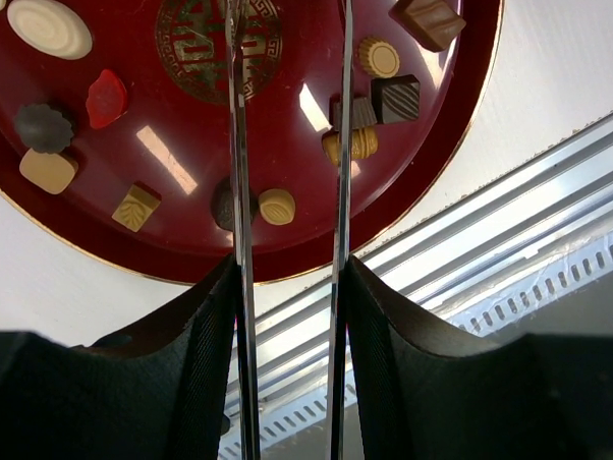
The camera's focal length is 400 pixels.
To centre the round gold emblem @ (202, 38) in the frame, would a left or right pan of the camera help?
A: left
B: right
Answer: A: left
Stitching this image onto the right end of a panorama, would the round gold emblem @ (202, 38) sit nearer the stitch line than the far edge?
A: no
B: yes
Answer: B: yes
